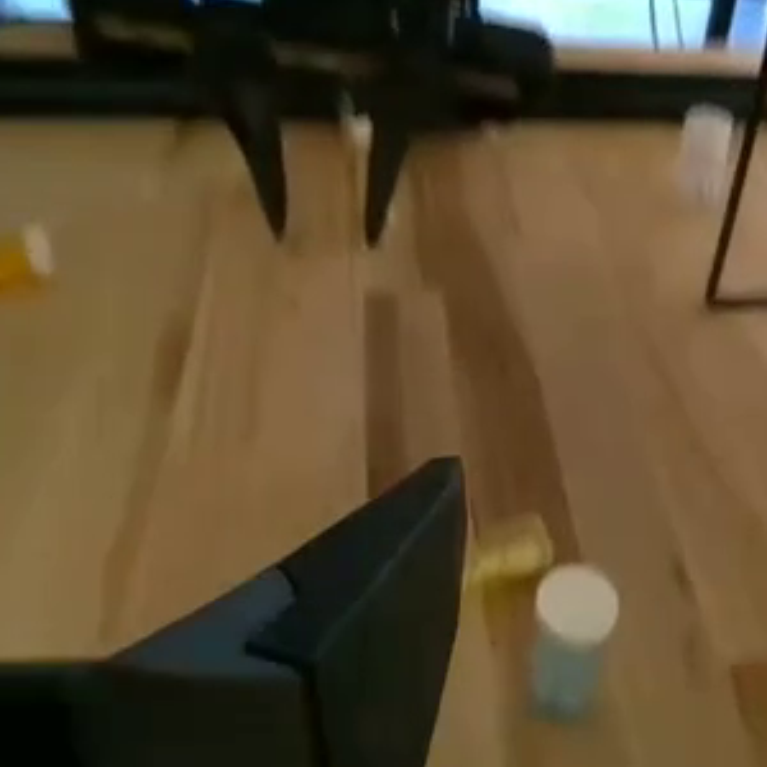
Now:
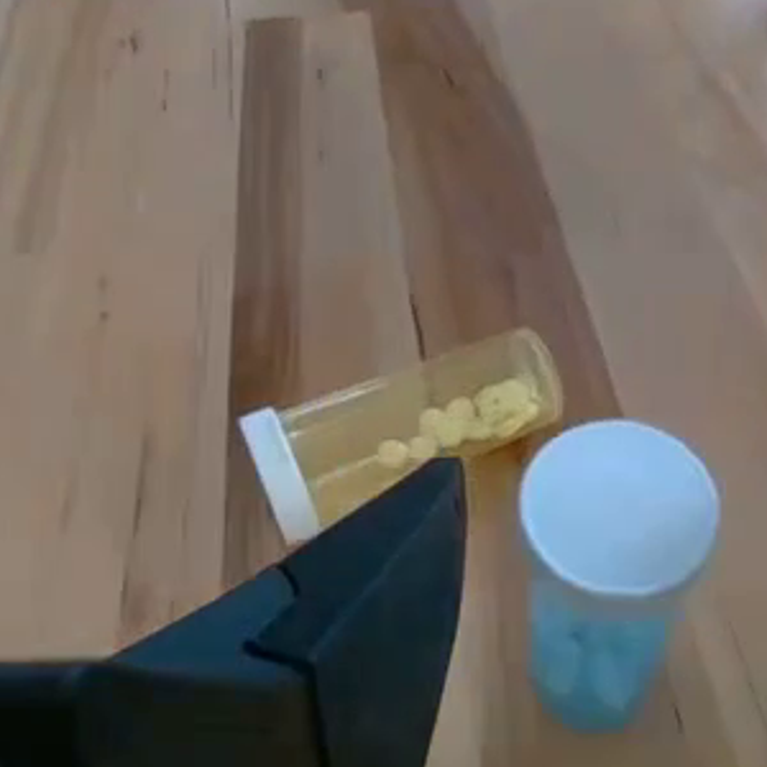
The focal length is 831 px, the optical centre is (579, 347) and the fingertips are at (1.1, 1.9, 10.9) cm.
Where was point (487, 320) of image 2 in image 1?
[510, 505]
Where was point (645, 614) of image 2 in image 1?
[586, 655]
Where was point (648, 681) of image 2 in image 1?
[587, 704]
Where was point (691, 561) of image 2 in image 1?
[605, 632]
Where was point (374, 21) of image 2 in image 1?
[444, 300]
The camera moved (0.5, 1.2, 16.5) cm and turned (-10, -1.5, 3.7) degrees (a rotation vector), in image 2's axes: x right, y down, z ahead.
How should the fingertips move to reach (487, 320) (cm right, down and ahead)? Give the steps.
Same point in image 1: (510, 505)
Lens distortion: small
Corrected for the turn = (510, 505) rotated by (10, 1.5, -3.7) degrees = (538, 361)
Disparity in x = 538 - 487 = 51 px
Pixels from centre = 538 - 579 = -41 px
Depth = (focal length * move right - pixels from centre * move ahead) / disparity = (831 * 0.5 - (-41) * 16.5) / 51 = (415.5 - (-676.5)) / 51 = 1092 / 51 = 21.4 cm
Right of the camera = (x - centre x) * depth / focal length = (487 - 579) * 21.4 / 831 = -2.4 cm
Down from the camera = (y - centre y) * depth / focal length = (320 - 347) * 21.4 / 831 = -0.7 cm
From the fingertips = (right, down, depth) - fingertips = (-2.4, -0.7, 21.4) - (1.1, 1.9, 10.9) = (-3.5, -2.6, 10.5) cm
Between the fingers? no
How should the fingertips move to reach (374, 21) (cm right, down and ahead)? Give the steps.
Same point in image 1: (444, 300)
Lens distortion: small
Corrected for the turn = (444, 300) rotated by (10, 1.5, -3.7) degrees = (456, 161)
Disparity in y = 161 - 21 = 140 px
Pixels from centre = 161 - 347 = -186 px
Depth = (focal length * move down - pixels from centre * move ahead) / disparity = (831 * 1.2 - (-186) * 16.5) / 140 = (997.2 - (-3069)) / 140 = 4066.2 / 140 = 29.0 cm
Right of the camera = (x - centre x) * depth / focal length = (374 - 579) * 29.0 / 831 = -7.2 cm
Down from the camera = (y - centre y) * depth / focal length = (21 - 347) * 29.0 / 831 = -11.4 cm
From the fingertips = (right, down, depth) - fingertips = (-7.2, -11.4, 29.0) - (1.1, 1.9, 10.9) = (-8.3, -13.3, 18.1) cm
Between the fingers? no
